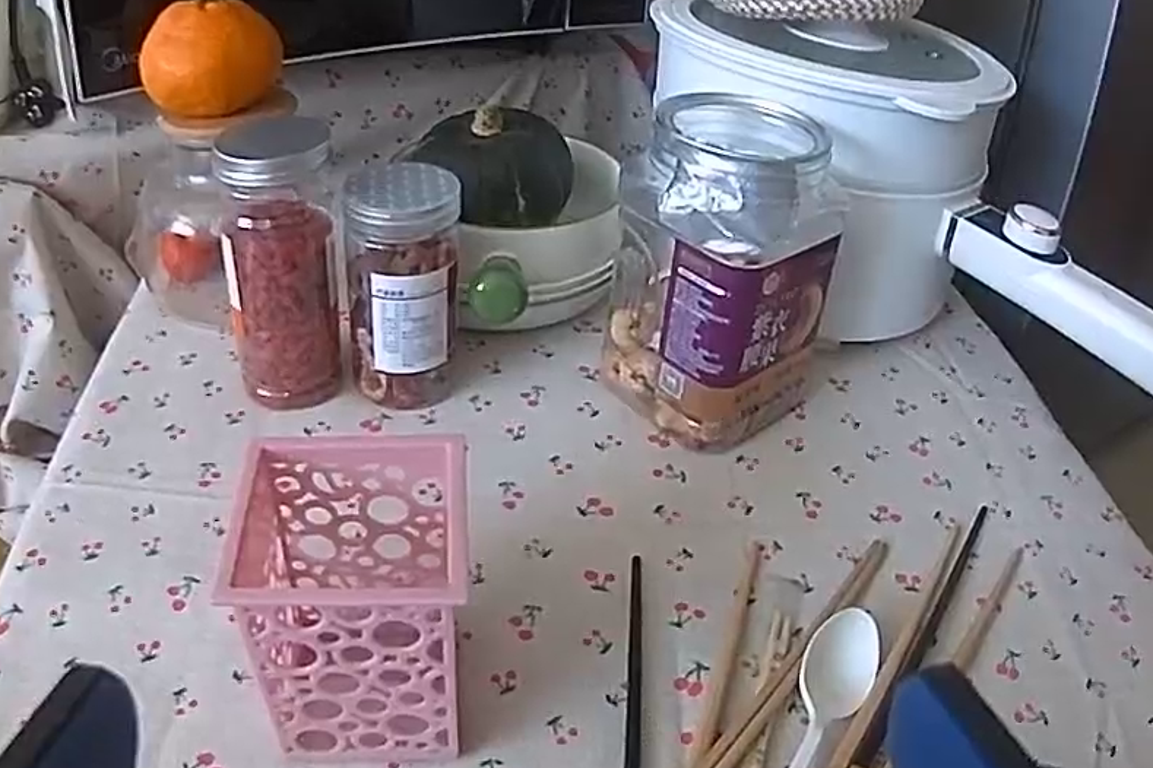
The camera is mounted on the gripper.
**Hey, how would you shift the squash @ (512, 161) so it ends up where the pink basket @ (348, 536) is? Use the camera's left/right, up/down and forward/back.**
Left by 0.062 meters, down by 0.193 meters and back by 0.170 meters.

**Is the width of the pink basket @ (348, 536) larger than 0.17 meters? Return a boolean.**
False

